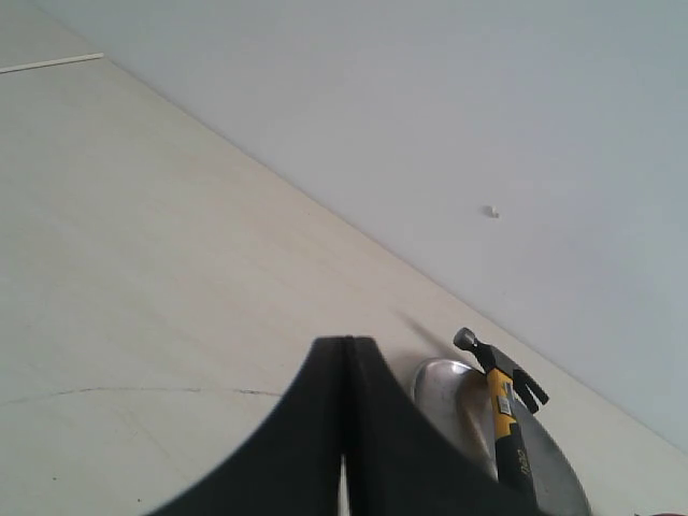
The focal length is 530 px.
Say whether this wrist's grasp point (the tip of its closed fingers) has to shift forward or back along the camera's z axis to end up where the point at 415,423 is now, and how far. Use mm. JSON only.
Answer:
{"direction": "back", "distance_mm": 38}

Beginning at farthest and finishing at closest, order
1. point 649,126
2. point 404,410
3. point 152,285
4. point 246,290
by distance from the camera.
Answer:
point 649,126, point 246,290, point 152,285, point 404,410

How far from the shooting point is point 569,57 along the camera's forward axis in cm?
54.5

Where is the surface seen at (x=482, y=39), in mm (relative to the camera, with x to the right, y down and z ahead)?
(146, -203, 554)

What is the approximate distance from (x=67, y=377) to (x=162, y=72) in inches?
17.48

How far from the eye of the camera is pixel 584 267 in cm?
64.7

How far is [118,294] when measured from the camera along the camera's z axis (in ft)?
1.240

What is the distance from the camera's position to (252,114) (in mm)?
648

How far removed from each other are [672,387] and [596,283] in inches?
7.48

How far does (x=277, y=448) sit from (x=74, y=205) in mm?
407

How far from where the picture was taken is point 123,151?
0.522m

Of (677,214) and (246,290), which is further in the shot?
(677,214)

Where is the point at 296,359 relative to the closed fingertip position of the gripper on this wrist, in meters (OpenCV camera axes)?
(-0.039, 0.070, 0.311)

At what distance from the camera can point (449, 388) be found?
513 millimetres

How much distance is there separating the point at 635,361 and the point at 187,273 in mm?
583

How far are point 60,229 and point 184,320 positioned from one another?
113 mm

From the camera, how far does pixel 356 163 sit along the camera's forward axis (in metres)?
0.648

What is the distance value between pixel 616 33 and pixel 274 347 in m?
0.446

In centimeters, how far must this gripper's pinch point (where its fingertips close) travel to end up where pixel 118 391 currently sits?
24.8

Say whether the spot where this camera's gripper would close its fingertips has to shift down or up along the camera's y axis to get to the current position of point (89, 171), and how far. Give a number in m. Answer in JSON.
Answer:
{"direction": "up", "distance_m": 0.087}

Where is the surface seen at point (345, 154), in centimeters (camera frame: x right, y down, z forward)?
(0.4, -9.8, 64.5)

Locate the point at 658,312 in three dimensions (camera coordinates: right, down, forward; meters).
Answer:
(0.386, 0.095, 0.654)

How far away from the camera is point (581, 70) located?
0.549m

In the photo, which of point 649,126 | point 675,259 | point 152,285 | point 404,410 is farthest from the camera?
point 675,259

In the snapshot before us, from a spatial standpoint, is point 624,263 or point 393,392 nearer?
point 393,392

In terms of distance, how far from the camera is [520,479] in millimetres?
376

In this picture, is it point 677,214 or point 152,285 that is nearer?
point 152,285
